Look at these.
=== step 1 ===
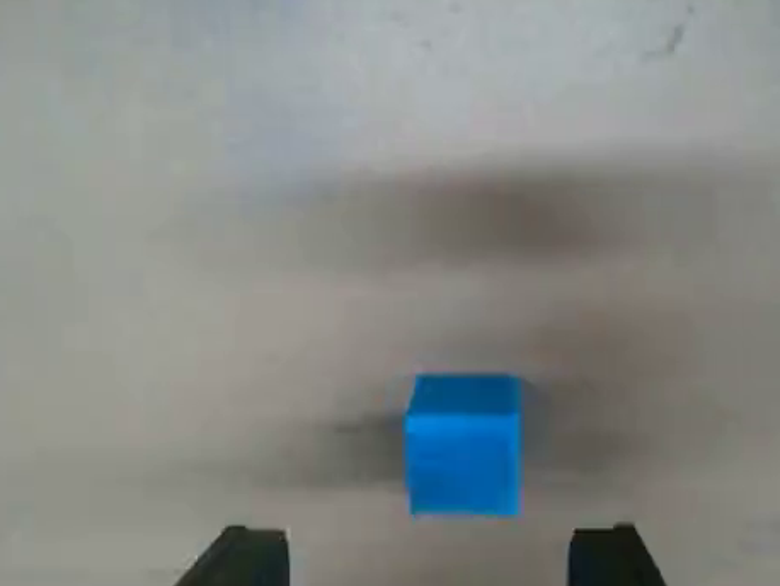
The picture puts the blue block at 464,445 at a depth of 8 inches.
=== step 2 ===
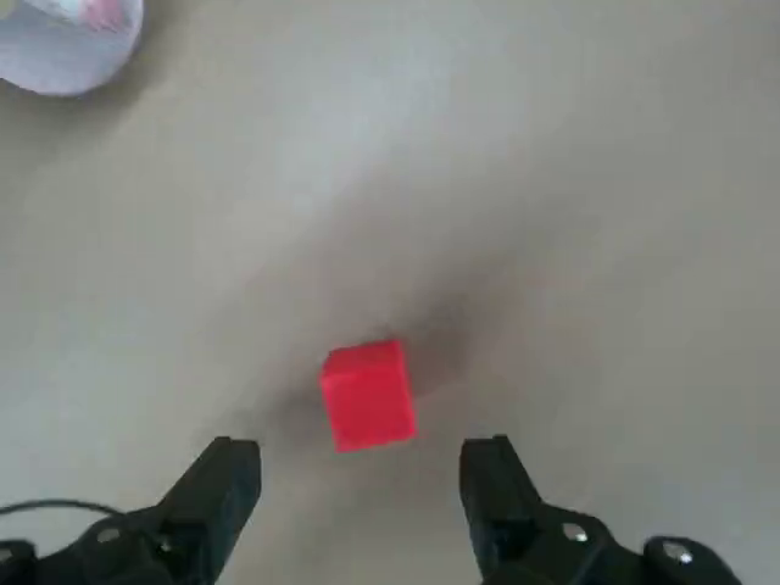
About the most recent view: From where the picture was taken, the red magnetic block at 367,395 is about 8 inches away.
